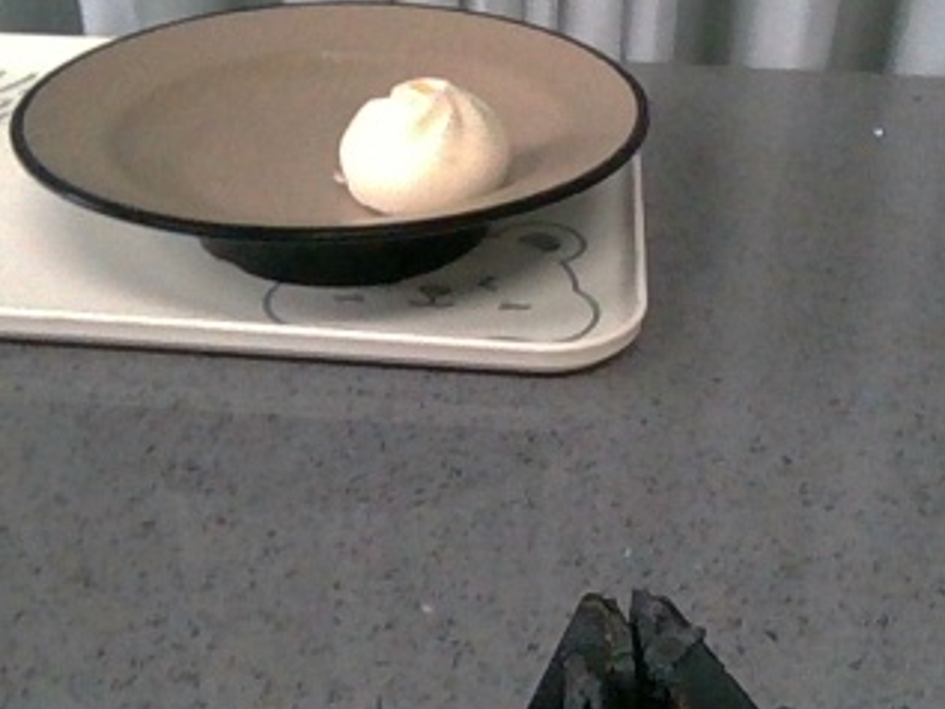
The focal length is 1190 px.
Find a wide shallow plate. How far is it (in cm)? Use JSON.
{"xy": [198, 123], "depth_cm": 47.2}
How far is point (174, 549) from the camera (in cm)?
30.4
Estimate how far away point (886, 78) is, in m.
0.655
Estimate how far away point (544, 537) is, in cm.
31.2
